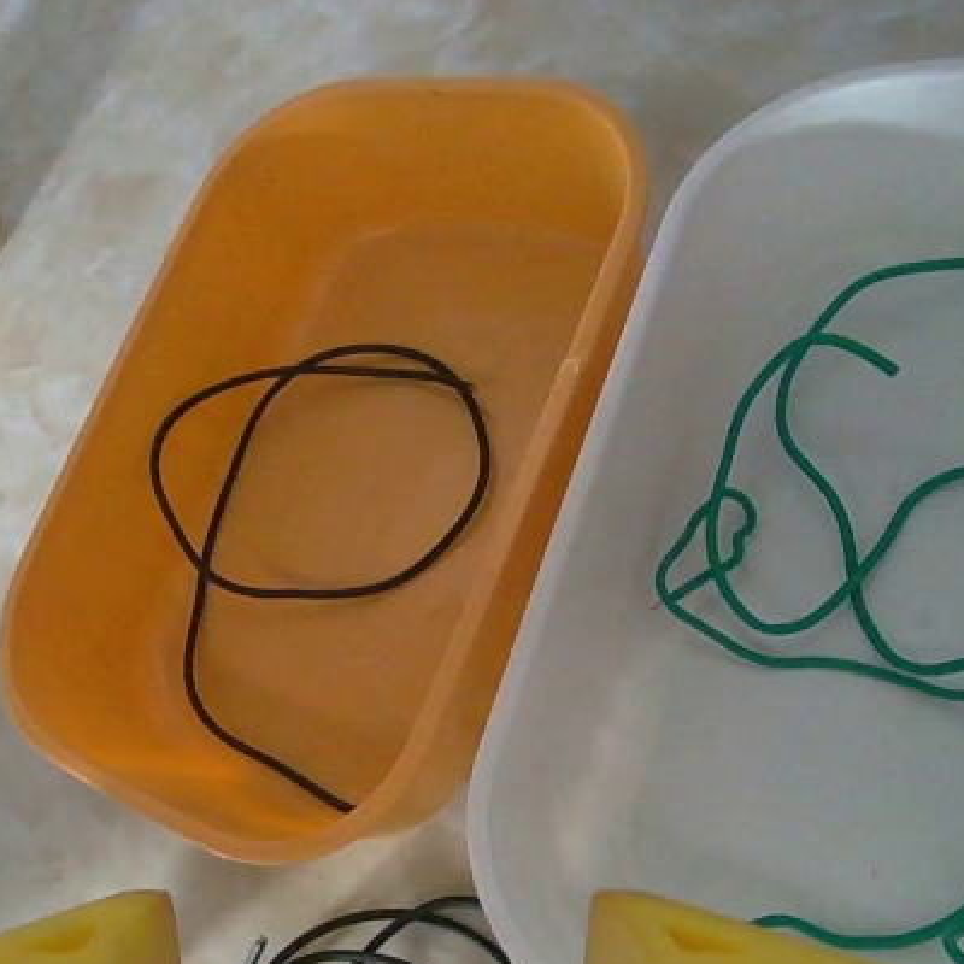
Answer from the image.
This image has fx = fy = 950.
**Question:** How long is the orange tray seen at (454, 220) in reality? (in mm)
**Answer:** 243 millimetres

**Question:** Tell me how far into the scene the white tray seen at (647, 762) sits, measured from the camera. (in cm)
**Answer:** 26.8 centimetres

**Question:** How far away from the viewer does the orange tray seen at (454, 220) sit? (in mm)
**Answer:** 353 millimetres

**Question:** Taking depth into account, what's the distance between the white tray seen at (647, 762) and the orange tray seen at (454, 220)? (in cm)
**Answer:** 21.0 centimetres

